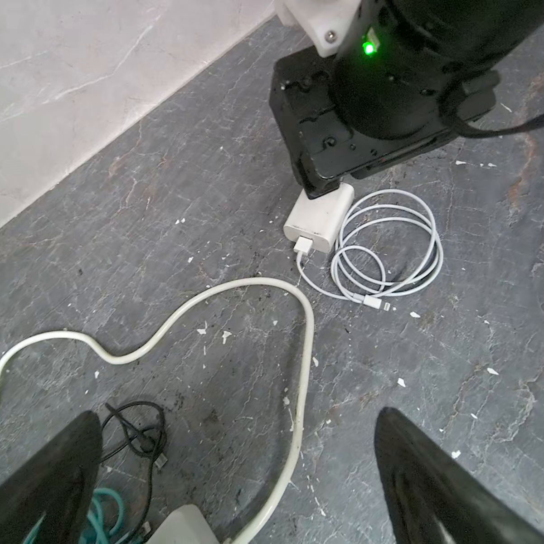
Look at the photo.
> What's the approach-axis offset to the power strip seen at (184,523) from the fingertips (millimetres)?
43
> Tell me the sideways distance I'd have to cover to line up with the power strip seen at (184,523). Give it in millimetres. Positive means right.
-34
